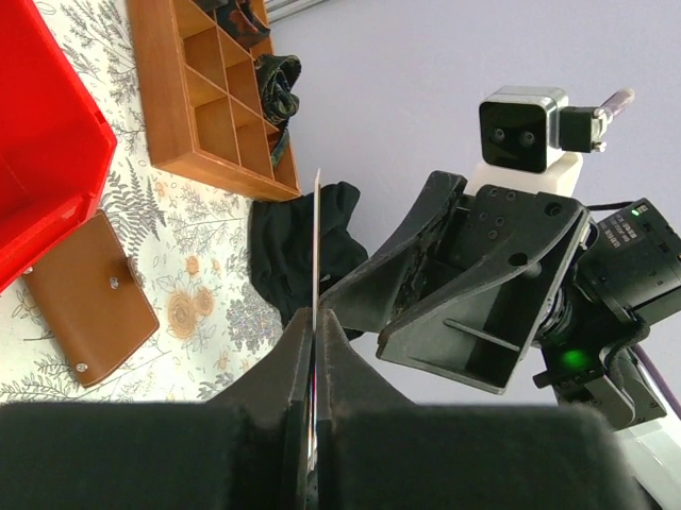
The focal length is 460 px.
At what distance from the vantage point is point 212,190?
0.52 meters

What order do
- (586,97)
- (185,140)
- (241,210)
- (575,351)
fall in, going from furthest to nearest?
(586,97) → (241,210) → (185,140) → (575,351)

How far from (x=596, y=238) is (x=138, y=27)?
43.7 cm

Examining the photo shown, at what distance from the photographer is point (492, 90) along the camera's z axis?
737 millimetres

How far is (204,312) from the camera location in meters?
0.46

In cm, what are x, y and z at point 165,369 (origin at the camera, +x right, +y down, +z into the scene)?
(-15.1, 9.8, 38.6)

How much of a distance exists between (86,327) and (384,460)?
31.7cm

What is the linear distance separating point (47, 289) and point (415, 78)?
659mm

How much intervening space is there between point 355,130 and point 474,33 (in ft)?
0.79

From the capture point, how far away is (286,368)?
0.09 metres

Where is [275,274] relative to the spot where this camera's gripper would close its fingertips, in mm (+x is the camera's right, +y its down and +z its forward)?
(-77, 5, 443)

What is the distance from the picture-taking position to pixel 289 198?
65.4cm

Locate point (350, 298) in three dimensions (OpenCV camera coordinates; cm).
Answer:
(0.5, 2.1, 22.3)

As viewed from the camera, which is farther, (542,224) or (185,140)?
(185,140)

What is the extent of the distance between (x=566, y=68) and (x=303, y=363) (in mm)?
770

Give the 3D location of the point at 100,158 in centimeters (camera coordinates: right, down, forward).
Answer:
(-14.7, -5.9, 27.3)

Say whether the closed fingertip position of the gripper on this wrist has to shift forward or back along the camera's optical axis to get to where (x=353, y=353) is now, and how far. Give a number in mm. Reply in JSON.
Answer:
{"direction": "back", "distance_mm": 47}

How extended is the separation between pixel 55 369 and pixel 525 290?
0.29 meters

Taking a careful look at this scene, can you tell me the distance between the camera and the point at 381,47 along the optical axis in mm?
777

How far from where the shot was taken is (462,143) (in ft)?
2.48

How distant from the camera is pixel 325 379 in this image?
87 millimetres

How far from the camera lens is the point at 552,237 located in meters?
0.22

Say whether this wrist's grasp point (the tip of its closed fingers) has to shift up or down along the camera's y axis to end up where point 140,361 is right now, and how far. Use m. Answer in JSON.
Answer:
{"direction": "down", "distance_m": 0.066}

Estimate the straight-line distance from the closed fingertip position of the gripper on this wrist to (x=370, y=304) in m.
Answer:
0.09

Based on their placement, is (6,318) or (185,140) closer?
(6,318)

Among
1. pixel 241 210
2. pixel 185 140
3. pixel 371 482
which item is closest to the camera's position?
pixel 371 482

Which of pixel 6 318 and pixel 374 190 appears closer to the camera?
pixel 6 318
